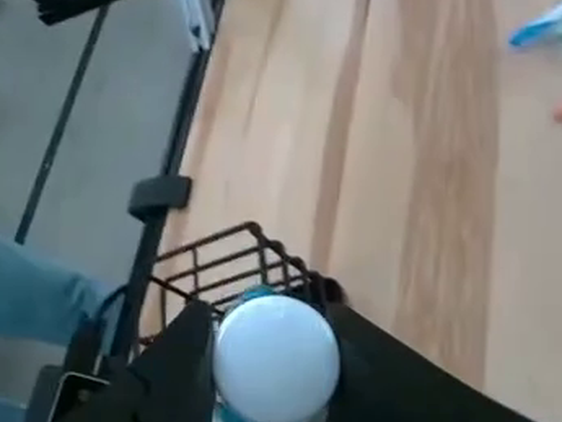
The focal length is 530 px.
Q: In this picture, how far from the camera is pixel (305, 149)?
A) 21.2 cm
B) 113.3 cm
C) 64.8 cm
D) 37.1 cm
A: D) 37.1 cm
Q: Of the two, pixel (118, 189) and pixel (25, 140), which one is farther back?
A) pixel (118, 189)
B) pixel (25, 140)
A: B) pixel (25, 140)
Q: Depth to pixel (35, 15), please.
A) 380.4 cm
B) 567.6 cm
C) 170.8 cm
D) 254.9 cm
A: D) 254.9 cm
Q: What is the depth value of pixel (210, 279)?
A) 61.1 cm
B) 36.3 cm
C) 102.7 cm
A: B) 36.3 cm
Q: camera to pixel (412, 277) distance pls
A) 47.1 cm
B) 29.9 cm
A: B) 29.9 cm
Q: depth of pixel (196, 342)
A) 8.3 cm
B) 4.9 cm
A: A) 8.3 cm
